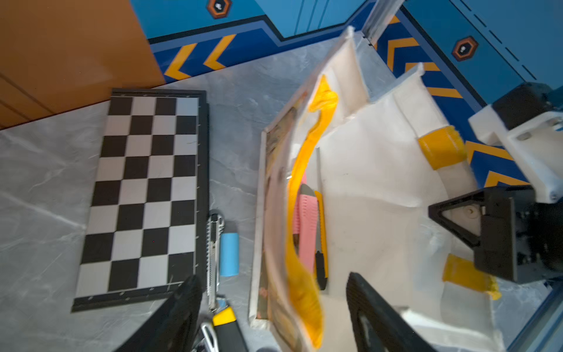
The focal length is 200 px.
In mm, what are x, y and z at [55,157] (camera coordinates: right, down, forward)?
(-361, -24, 322)

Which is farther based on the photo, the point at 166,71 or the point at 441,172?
the point at 166,71

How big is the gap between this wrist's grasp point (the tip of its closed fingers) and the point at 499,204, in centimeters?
18.8

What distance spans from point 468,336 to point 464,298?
3.1 cm

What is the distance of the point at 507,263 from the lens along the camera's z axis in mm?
148

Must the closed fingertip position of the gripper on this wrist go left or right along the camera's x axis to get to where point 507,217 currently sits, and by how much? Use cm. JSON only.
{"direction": "right", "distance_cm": 17.6}

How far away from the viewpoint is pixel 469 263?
196 millimetres

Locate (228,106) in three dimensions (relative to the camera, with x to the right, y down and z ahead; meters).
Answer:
(-0.099, -0.128, 0.410)

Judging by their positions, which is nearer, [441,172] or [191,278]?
[191,278]

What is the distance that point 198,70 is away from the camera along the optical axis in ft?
1.428

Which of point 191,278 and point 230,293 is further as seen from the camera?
point 230,293

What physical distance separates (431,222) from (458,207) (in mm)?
37

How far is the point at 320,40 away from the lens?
21.46 inches

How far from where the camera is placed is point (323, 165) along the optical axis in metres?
0.369

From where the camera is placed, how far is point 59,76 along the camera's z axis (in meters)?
0.320

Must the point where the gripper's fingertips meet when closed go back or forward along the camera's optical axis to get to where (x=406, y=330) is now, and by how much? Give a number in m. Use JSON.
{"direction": "back", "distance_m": 0.031}

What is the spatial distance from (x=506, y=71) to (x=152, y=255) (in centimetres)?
71.8

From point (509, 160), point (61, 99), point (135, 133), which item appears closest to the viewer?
point (135, 133)

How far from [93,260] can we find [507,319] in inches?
27.66

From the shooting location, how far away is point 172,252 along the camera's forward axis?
27.6cm

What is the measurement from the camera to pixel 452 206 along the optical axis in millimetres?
217

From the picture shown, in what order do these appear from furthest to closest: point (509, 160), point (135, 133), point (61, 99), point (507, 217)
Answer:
1. point (509, 160)
2. point (61, 99)
3. point (135, 133)
4. point (507, 217)

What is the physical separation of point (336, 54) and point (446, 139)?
15.1 cm

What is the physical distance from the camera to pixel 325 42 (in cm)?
52.3

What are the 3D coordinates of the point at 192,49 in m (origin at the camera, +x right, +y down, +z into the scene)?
(-0.167, -0.228, 0.390)

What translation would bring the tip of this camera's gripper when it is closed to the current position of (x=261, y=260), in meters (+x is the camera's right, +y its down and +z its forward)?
(-0.026, 0.085, 0.231)

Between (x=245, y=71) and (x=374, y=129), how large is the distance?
31.3 centimetres
